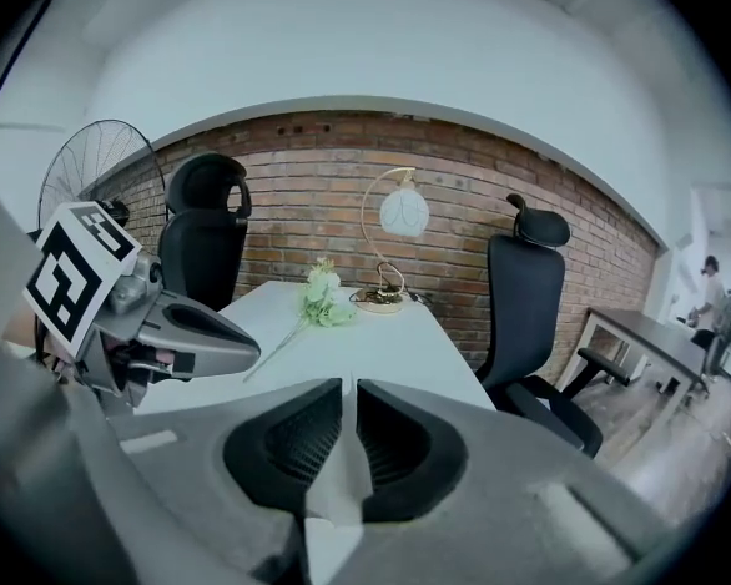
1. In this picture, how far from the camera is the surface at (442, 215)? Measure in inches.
26.7 inches.
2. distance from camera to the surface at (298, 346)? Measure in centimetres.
35.1 centimetres.
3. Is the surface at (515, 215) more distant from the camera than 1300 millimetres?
No.
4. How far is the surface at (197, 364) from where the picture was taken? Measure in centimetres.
10.5 centimetres.
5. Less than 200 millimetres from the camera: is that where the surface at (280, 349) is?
No.
